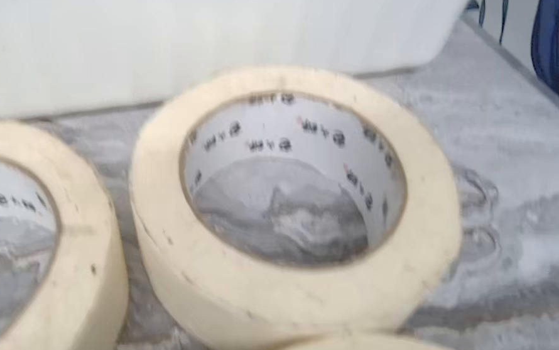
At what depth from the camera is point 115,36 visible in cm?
18.3

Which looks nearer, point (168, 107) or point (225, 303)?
point (225, 303)

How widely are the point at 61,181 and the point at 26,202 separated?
3.0 centimetres

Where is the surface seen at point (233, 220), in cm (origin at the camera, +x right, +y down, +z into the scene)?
(-2.1, 1.9, 18.3)

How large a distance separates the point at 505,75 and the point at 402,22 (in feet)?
0.271

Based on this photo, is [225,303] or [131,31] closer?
[225,303]

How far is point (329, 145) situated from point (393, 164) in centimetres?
3.3

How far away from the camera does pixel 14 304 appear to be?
14.0 centimetres

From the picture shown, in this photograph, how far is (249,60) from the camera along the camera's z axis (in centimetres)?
22.0

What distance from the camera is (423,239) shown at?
0.475 feet

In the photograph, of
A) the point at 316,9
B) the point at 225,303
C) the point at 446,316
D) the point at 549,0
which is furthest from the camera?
the point at 549,0

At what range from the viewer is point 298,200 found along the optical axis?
0.646ft

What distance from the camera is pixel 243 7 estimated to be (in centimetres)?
19.7

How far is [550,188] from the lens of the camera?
0.735 feet

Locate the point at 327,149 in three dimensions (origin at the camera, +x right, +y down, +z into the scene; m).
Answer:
(0.019, -0.010, 0.199)

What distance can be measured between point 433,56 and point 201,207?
15.8 cm

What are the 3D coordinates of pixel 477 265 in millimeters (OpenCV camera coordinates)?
(77, 35, 188)

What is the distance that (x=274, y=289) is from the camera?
0.124m

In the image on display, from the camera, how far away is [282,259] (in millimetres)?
175

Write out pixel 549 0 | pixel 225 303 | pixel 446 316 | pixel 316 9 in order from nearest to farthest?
pixel 225 303
pixel 446 316
pixel 316 9
pixel 549 0

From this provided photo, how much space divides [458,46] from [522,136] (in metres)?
0.076

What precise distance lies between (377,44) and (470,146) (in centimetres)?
6.7

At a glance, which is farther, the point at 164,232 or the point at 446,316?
the point at 446,316
